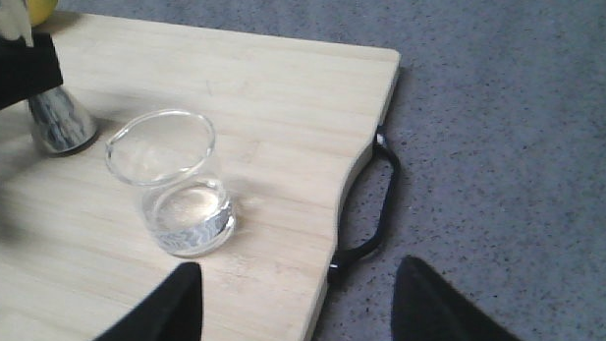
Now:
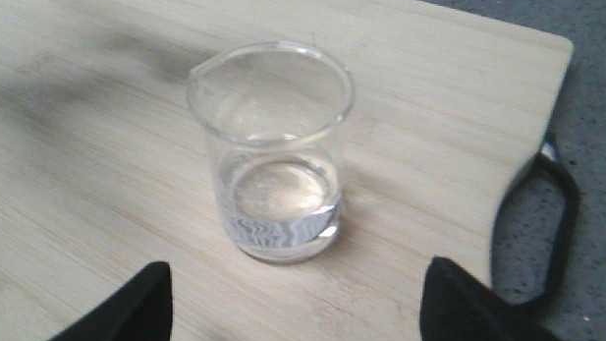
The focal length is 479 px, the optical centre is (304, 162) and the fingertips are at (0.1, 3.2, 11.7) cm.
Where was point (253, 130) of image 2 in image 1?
[158, 171]
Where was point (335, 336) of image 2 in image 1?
[237, 293]
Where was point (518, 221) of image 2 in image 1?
[365, 193]
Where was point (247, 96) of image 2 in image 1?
[148, 150]
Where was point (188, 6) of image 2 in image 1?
[104, 75]
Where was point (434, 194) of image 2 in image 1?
[300, 187]
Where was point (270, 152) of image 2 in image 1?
[175, 183]
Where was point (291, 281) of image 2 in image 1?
[205, 266]
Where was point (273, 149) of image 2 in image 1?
[174, 181]
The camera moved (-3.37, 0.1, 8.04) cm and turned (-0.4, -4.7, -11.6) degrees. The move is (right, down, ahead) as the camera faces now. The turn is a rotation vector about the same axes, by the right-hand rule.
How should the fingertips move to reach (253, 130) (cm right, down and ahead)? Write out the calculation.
Same point in image 1: (158, 171)
Lens distortion: small
Without the rotation = (158, 171) rotated by (0.4, 4.7, 11.6) degrees = (201, 143)
Disparity in x = 201 - 253 = -52 px
Pixels from centre = 201 - 304 = -103 px
Depth = (focal length * move right - pixels from centre * move ahead) / disparity = (479 * (-3.37) - (-103) * 8.04) / (-52) = (-1614.23 - (-828.12)) / (-52) = -786.11 / (-52) = 15.1 cm
Right of the camera = (x - centre x) * depth / focal length = (253 - 304) * 15.1 / 479 = -1.6 cm
Down from the camera = (y - centre y) * depth / focal length = (130 - 162) * 15.1 / 479 = -1.0 cm
Offset = (right, down, depth) - fingertips = (-1.6, -1.0, 15.1) - (0.1, 3.2, 11.7) = (-1.7, -4.2, 3.4) cm
Is that point where the fingertips would close? no
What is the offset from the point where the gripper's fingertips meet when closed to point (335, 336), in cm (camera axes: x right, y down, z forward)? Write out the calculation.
Same point in image 1: (237, 293)
Lens distortion: small
Without the rotation = (237, 293) rotated by (0.4, 4.7, 11.6) degrees = (252, 276)
Disparity in x = 252 - 335 = -83 px
Pixels from centre = 252 - 304 = -52 px
Depth = (focal length * move right - pixels from centre * move ahead) / disparity = (479 * (-3.37) - (-52) * 8.04) / (-83) = (-1614.23 - (-418.08)) / (-83) = -1196.15 / (-83) = 14.4 cm
Right of the camera = (x - centre x) * depth / focal length = (335 - 304) * 14.4 / 479 = 0.9 cm
Down from the camera = (y - centre y) * depth / focal length = (336 - 162) * 14.4 / 479 = 5.2 cm
Offset = (right, down, depth) - fingertips = (0.9, 5.2, 14.4) - (0.1, 3.2, 11.7) = (0.8, 2.0, 2.7) cm
Is that point where the fingertips would close? no
